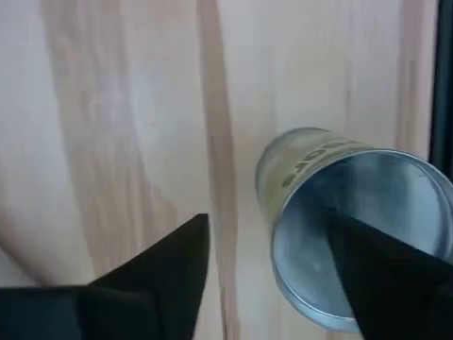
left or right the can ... Right
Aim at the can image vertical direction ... Up
